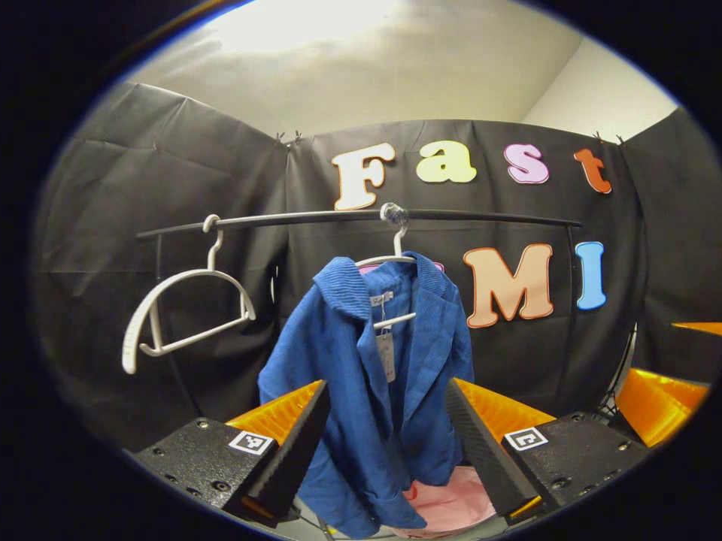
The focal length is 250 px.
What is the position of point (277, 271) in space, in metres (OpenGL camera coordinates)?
(-0.320, -0.004, -0.876)

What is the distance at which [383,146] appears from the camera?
83.7cm

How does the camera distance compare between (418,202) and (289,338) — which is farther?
(418,202)

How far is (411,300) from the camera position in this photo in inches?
13.17

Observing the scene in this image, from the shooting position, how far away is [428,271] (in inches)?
13.43

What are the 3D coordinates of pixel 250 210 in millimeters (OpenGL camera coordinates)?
(-399, 244, -775)

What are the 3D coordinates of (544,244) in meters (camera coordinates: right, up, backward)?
(0.598, 0.102, -0.621)

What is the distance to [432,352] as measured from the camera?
311 millimetres

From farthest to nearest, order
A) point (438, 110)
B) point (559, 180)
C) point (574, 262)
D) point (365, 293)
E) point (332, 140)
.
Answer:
1. point (438, 110)
2. point (332, 140)
3. point (559, 180)
4. point (574, 262)
5. point (365, 293)

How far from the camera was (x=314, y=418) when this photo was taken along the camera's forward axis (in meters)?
0.108

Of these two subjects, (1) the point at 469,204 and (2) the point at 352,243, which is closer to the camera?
(1) the point at 469,204

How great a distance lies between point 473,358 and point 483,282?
0.288 metres

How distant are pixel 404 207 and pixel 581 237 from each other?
67.5 cm

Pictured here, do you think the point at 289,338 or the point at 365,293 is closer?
the point at 289,338

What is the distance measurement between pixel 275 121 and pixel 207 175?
6.242 feet

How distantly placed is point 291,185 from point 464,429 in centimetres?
105.9

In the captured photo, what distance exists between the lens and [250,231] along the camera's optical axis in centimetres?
77.6

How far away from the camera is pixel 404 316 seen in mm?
314

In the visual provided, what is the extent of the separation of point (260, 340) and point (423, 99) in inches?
91.54

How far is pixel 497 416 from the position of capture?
81 millimetres

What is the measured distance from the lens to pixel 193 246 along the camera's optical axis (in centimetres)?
56.0

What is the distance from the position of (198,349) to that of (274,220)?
51.7 centimetres

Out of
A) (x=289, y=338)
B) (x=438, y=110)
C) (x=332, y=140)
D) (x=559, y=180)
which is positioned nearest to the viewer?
(x=289, y=338)
